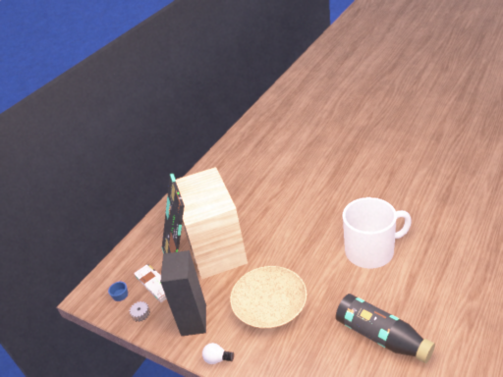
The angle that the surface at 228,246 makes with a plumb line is 0 degrees.
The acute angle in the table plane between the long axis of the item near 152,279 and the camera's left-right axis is 49 degrees.
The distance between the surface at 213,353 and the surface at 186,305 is 7.9 cm.
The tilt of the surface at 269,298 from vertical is 90 degrees.
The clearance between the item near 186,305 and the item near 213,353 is 3.4 cm.
